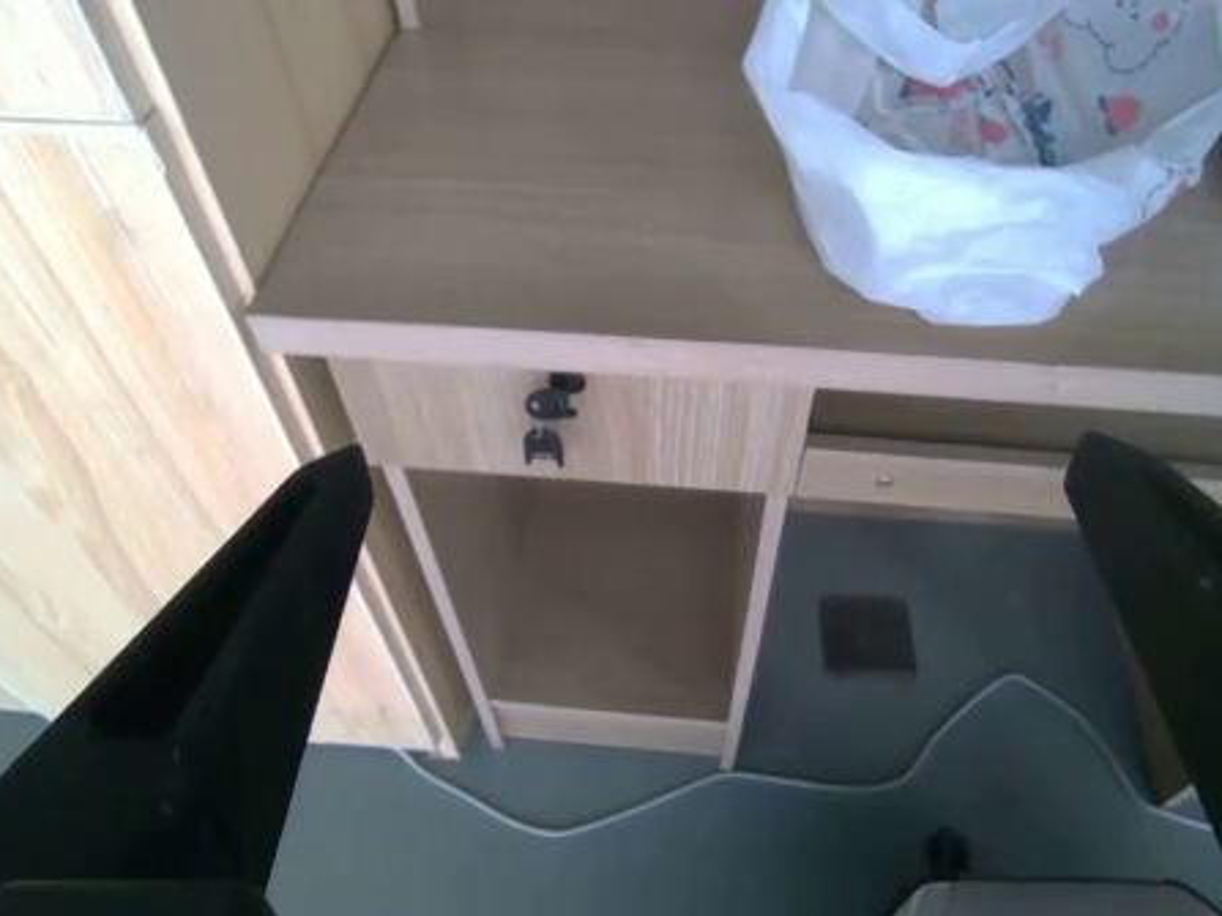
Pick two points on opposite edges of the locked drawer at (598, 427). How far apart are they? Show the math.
Physical size: about 28.9 cm
Opposite edges: (348, 411), (803, 441)
Size in the image = sqrt((803 - 348)^2 + (441 - 411)^2) = 456 px
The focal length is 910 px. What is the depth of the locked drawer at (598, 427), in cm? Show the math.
Distance = focal length * physical size / size in the image = 910 * 28.9 / 456 = 57.7 cm
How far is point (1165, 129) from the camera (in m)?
0.555
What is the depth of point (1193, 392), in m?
0.489
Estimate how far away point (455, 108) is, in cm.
62.9
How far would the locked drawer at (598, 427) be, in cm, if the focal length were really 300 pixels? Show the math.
Distance = focal length * physical size / size in the image = 300 * 28.9 / 456 = 19.0 cm
